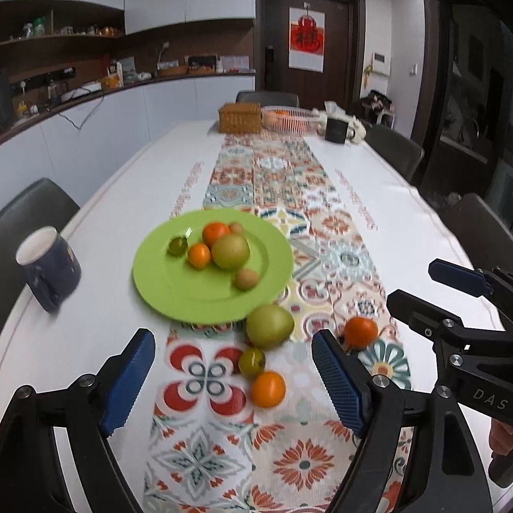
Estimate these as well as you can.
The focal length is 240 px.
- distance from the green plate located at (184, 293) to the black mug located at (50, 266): 188 millimeters
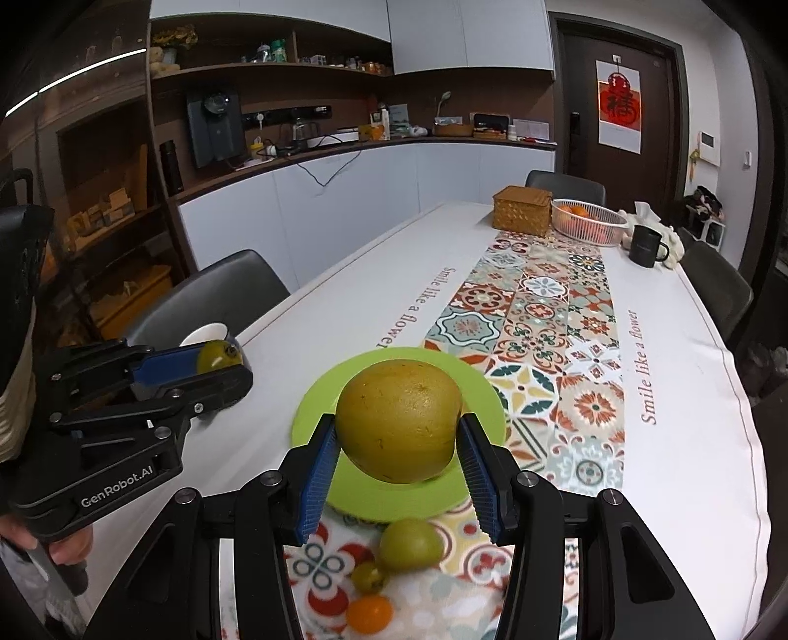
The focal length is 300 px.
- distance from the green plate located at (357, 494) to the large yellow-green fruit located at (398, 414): 184 millimeters
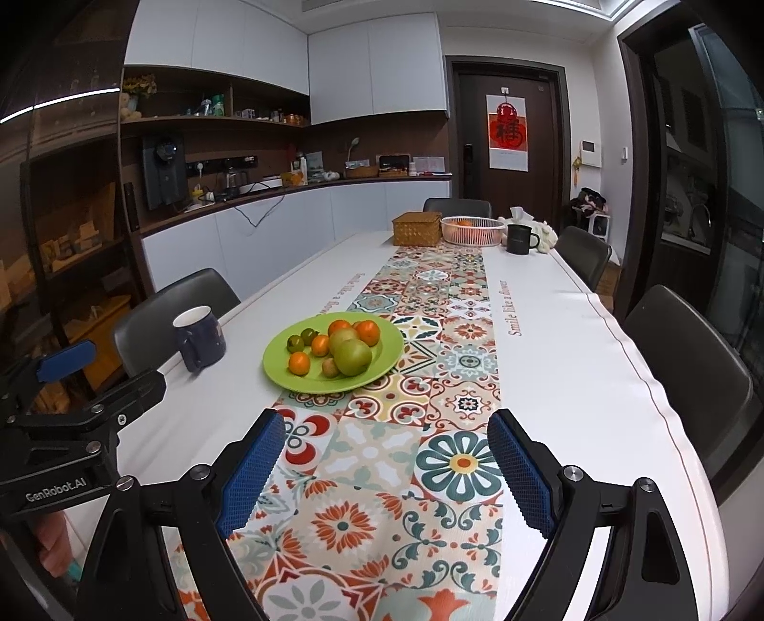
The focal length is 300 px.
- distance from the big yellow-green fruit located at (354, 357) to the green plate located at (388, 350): 73 millimeters
